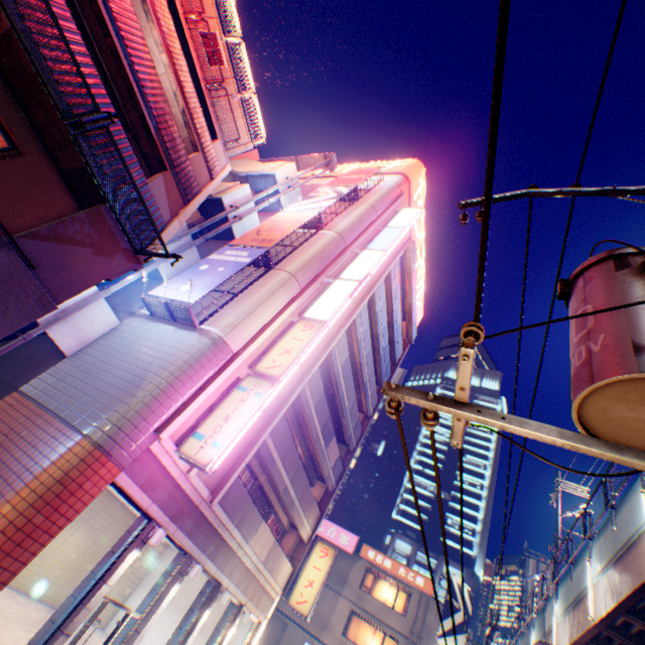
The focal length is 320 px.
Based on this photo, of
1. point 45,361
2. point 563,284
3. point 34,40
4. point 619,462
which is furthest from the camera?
point 45,361

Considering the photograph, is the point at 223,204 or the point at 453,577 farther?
the point at 453,577

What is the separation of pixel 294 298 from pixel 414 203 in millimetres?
17322

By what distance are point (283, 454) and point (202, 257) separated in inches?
427

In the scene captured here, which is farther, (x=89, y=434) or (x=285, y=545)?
(x=285, y=545)

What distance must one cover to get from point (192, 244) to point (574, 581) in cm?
2113

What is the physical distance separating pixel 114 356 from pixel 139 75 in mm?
8377

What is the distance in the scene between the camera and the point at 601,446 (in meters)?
1.86

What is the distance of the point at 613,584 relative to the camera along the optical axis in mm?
9805

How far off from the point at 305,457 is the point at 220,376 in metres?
11.8

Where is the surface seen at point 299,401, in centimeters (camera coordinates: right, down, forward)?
(-120, 418, 1703)

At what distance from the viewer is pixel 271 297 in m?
13.0

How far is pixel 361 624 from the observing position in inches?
936

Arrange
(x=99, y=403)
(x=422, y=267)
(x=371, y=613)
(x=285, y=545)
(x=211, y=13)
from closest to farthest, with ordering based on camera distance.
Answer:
(x=99, y=403), (x=211, y=13), (x=285, y=545), (x=371, y=613), (x=422, y=267)

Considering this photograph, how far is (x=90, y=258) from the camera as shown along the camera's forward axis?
253 inches

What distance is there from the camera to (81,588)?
8742mm

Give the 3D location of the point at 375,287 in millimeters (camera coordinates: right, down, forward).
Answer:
(3481, -2288, 21219)

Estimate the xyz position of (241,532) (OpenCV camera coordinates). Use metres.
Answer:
(-3.35, 8.67, 13.31)

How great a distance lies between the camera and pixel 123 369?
10.3 metres

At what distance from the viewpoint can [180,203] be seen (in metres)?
9.91

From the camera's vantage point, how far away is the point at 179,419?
9.48m

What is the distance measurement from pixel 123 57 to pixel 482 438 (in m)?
71.6

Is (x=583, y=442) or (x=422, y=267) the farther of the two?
(x=422, y=267)
